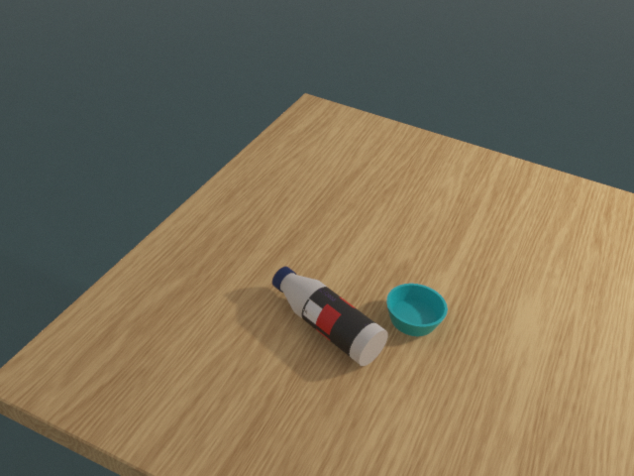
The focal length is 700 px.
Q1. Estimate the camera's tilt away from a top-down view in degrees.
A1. 51 deg

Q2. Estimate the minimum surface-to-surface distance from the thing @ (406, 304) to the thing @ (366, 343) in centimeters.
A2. 3.2 cm

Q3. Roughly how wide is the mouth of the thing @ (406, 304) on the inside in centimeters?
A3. 6.7 cm

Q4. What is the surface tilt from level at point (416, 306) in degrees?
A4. 1 deg

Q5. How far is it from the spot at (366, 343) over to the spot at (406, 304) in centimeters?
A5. 12.5 cm

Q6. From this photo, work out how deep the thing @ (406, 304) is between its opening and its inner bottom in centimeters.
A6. 2.0 cm

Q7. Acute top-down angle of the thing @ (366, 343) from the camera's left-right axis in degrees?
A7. 45 deg

